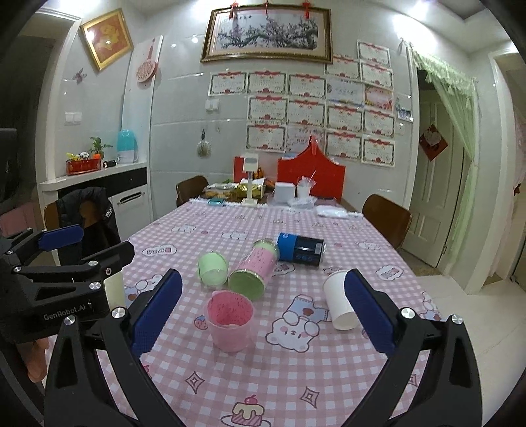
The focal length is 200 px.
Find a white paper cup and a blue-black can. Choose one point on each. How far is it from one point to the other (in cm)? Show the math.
White paper cup: at (344, 316), depth: about 25.9 cm
Blue-black can: at (300, 249), depth: about 45.2 cm
Gap in the image plane: about 8.1 cm
Depth gap = 45.2 - 25.9 = 19.3 cm
Total distance = sqrt(gap in the image plane^2 + depth gap^2) = sqrt(8.1^2 + 19.3^2) = 20.9 cm
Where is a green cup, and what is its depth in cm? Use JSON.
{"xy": [212, 266], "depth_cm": 36.0}
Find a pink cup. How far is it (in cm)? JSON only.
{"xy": [229, 310], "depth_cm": 27.5}
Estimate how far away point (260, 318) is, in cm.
30.7
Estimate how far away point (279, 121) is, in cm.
128.5
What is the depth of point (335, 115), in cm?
122.0
